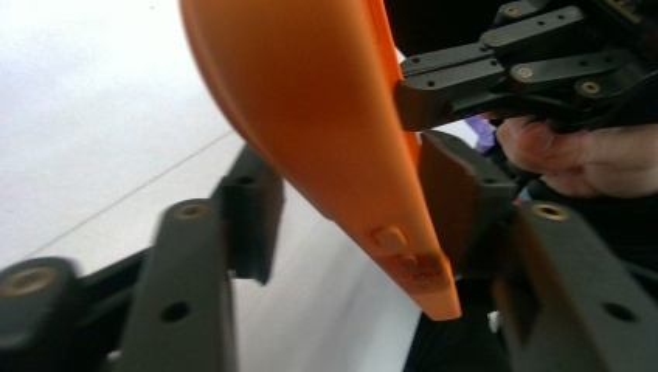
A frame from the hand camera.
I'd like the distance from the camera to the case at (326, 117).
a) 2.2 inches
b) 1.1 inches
a
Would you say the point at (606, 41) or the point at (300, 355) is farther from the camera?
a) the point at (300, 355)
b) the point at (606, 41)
a
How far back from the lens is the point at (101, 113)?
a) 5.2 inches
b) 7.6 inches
b
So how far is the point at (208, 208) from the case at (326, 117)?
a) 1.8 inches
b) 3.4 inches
a
